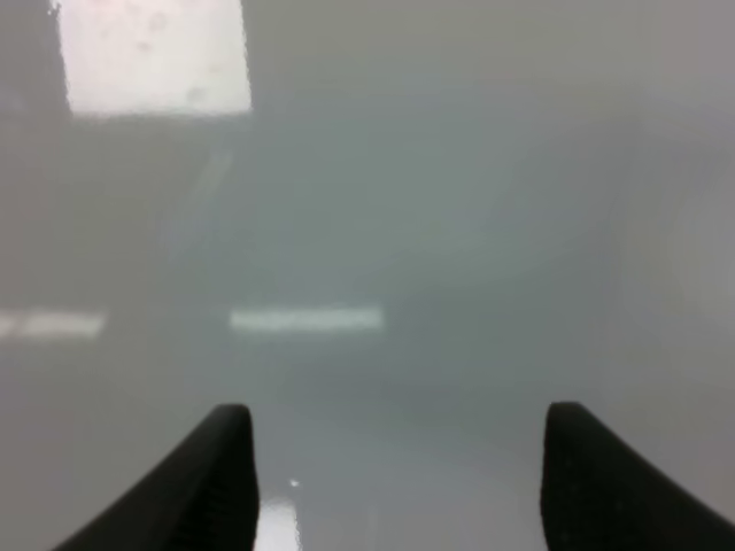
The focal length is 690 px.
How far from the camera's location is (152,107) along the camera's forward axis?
236 mm

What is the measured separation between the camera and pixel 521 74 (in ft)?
0.75

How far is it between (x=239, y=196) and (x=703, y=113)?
0.513ft

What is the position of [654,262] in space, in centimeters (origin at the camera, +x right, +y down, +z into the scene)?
(9.7, -0.6, 23.4)

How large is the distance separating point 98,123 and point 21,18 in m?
0.04

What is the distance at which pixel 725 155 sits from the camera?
230 millimetres

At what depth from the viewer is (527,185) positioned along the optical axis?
0.767 ft

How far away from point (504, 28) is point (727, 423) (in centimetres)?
15.2

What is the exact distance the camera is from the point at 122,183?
0.24m

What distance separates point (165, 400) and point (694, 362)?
0.18 m

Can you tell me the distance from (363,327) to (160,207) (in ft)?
0.27

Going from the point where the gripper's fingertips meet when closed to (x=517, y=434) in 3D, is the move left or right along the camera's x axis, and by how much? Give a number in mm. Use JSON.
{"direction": "right", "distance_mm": 48}

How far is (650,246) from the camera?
0.768 ft

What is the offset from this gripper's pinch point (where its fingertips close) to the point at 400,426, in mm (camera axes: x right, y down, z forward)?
(7, 20, 118)

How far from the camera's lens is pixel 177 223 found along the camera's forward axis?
0.24 metres

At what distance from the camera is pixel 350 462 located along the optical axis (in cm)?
23.8

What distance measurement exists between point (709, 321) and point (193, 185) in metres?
0.18

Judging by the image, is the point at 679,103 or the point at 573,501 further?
the point at 679,103

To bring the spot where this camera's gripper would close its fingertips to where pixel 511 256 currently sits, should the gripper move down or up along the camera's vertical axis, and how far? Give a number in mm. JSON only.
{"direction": "up", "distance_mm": 39}

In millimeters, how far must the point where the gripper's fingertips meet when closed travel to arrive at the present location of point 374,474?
124

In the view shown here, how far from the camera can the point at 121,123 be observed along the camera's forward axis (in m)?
0.24

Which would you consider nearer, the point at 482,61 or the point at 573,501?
the point at 573,501

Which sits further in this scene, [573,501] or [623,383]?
[623,383]

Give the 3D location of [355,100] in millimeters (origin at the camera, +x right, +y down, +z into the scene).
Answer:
(-3, -60, 233)

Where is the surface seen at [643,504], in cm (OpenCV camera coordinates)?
(4.3, 3.4, 10.7)
